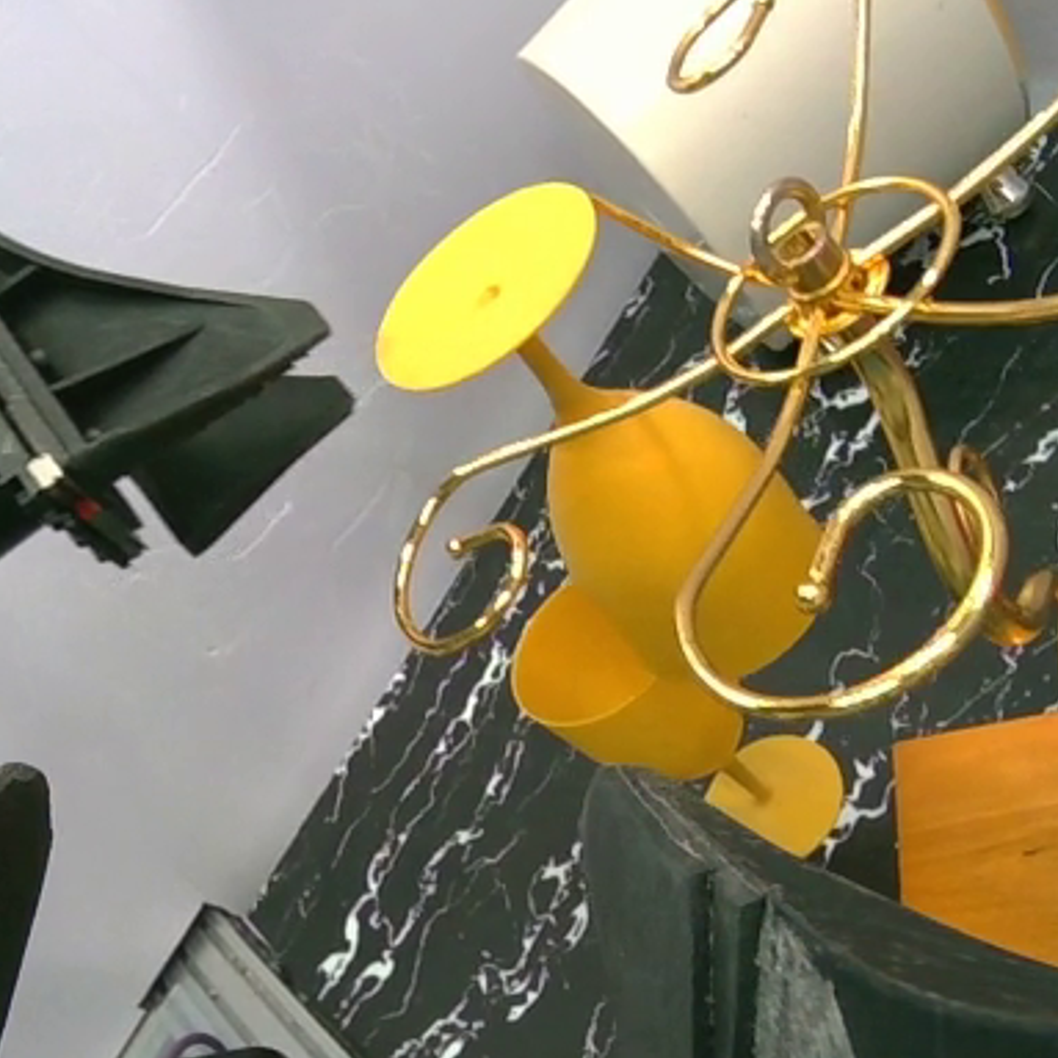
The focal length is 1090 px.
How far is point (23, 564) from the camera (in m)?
0.714
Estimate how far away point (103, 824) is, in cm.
79.0
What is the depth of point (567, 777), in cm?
66.2
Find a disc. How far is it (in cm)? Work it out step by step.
Location: (498, 277)
Edges: (391, 383), (582, 191)
Span in pixels = √((582 - 391)² + (383 - 191)²) = 271 px
Real span ≈ 7.3 cm
Distance from the camera = focal length · real span / span in pixels = 1090 · 7.3 / 271 = 29.4 cm
